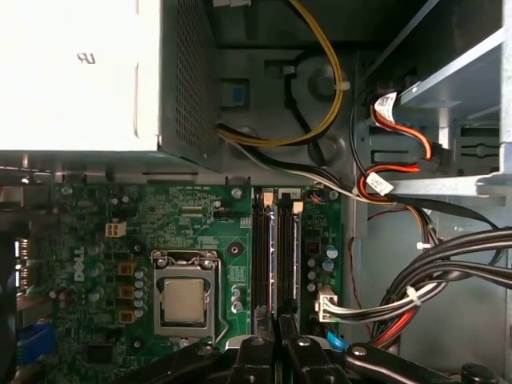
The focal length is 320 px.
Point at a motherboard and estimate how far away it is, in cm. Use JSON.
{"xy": [152, 270], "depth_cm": 24.1}
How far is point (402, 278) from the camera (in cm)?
19.4
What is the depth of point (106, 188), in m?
0.244
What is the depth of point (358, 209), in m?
0.245
